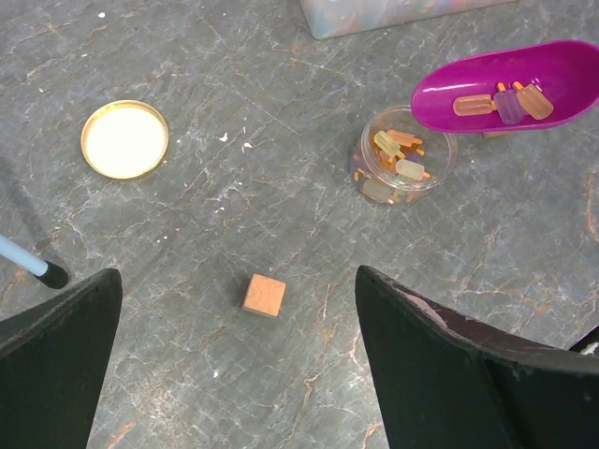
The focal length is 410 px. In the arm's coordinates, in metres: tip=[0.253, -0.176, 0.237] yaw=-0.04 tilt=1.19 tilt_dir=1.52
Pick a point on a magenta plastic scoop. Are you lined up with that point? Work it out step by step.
Magenta plastic scoop: pixel (576, 72)
Where the gripper would land if it went straight down: (233, 323)
Error right in the picture ~ 0.230 m
Error up in the picture ~ 0.151 m
Picture right, in the arm's axes = (cos(yaw), sin(yaw)) = (cos(-0.04), sin(-0.04)) = (0.999, -0.040)
Picture up, in the arm's axes = (-sin(yaw), cos(yaw)) = (0.040, 0.999)
Move = error right * picture right + error up * picture up = 0.230 * (0.999, -0.040) + 0.151 * (0.040, 0.999) = (0.236, 0.142) m
Target = tip + move = (0.253, -0.176) + (0.236, 0.142) = (0.489, -0.034) m
Distance to move = sqrt(0.236**2 + 0.142**2) = 0.275 m
Lined up (within 0.02 m)? 0.275 >= 0.02, so no
